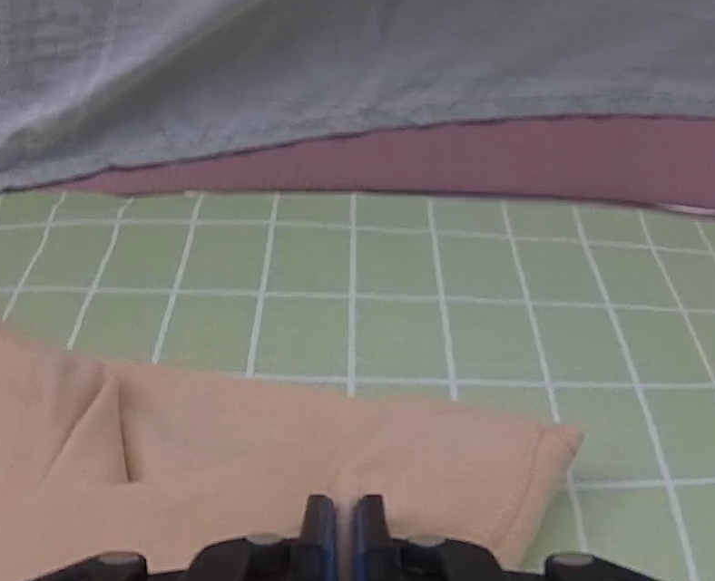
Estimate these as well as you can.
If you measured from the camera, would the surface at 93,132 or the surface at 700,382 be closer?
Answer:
surface at 700,382
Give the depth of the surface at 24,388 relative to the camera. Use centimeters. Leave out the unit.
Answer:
21.4
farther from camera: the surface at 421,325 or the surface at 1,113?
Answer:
surface at 1,113
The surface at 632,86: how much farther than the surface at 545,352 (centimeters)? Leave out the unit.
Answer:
6.8
